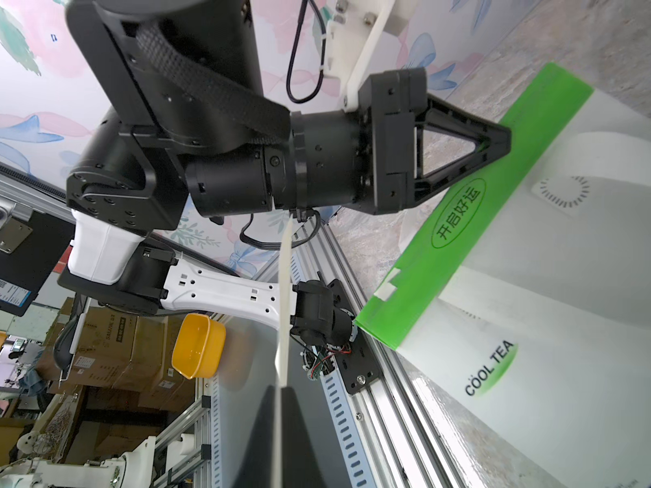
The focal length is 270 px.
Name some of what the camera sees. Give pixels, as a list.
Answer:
- receipt (284, 296)

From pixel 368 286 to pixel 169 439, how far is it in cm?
72.7

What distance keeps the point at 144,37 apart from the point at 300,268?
61.3cm

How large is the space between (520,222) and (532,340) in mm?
73

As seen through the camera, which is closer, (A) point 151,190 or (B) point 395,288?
(A) point 151,190

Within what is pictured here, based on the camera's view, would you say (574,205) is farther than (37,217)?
No

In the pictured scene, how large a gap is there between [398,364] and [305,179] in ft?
1.221

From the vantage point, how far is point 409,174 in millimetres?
145

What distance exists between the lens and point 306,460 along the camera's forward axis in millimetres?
62

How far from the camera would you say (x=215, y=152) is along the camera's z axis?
0.441ft

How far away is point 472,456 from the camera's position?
349 mm

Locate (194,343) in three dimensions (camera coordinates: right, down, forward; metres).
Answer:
(-0.444, 0.312, 0.869)

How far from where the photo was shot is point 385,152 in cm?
14.1

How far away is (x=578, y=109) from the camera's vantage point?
0.196 m

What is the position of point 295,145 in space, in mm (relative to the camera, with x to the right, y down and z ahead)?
(-19, -53, 156)

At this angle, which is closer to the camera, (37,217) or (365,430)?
(365,430)

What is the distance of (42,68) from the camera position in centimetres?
37.6

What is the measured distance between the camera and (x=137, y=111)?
0.394 feet
